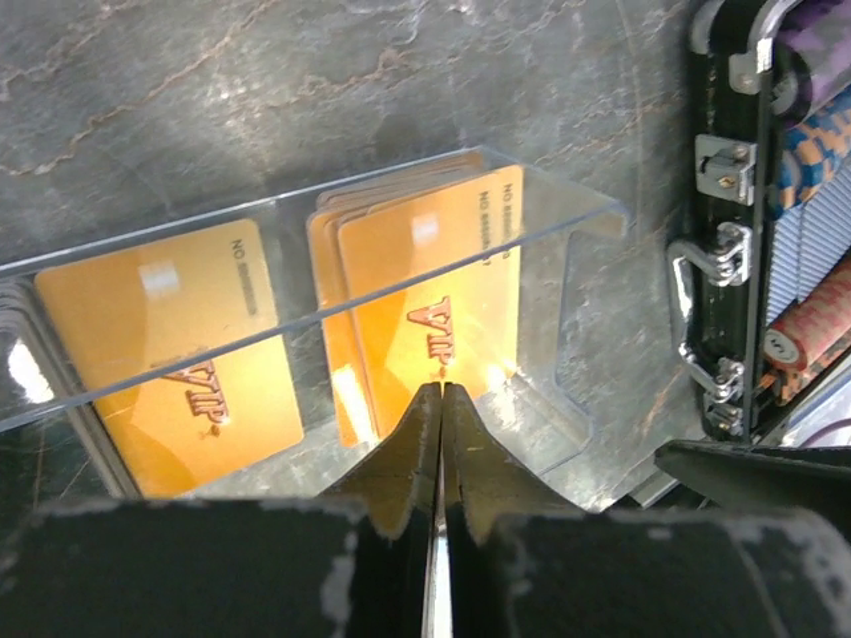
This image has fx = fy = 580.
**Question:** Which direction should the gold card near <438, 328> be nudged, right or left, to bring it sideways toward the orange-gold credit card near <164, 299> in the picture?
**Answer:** Left

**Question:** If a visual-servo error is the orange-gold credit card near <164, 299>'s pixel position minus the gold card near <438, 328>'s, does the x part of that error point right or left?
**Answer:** Left

